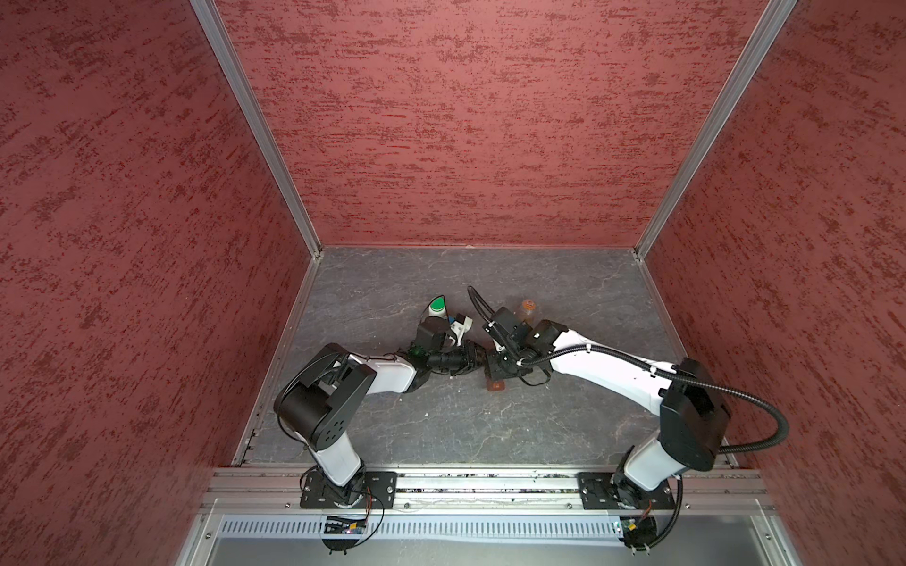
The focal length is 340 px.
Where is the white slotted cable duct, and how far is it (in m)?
(606, 526), 0.723 m
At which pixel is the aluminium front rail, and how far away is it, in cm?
(230, 491), 78.0 cm
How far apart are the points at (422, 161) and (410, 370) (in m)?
0.62
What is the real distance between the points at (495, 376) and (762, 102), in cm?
86.0
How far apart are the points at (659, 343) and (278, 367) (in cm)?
111.6
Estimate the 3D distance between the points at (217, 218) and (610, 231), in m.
1.17
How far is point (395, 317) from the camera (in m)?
1.06
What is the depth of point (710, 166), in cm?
93.1
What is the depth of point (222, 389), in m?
0.80
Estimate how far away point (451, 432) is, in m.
0.84
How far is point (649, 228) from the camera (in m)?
1.18
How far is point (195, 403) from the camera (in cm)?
72.4
